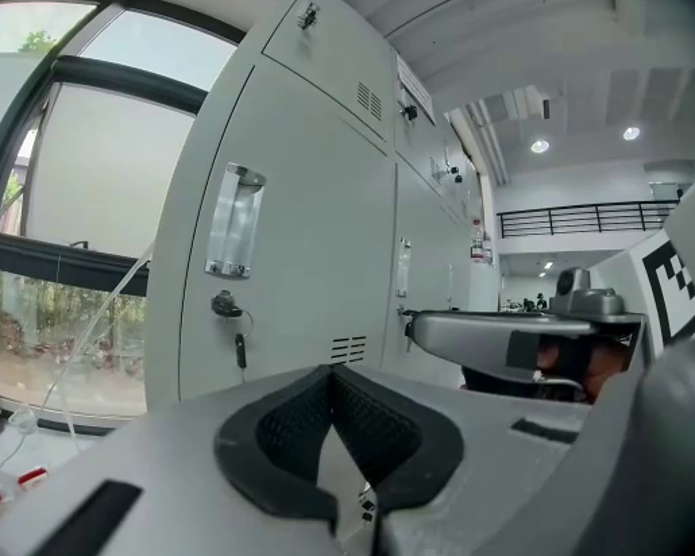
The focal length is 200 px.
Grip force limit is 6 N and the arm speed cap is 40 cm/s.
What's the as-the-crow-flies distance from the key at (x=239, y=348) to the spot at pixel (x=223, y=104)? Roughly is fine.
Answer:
Somewhere around 0.24 m.
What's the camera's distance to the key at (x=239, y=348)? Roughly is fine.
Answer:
It's about 0.16 m away.
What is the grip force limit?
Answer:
6 N
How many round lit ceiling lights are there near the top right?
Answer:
There are two round lit ceiling lights.
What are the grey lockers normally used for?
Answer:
Storing belongings securely
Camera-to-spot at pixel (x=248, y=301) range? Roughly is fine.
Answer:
Looks like 0.18 m.
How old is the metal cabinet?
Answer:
The photo can't show how old the cabinet is.
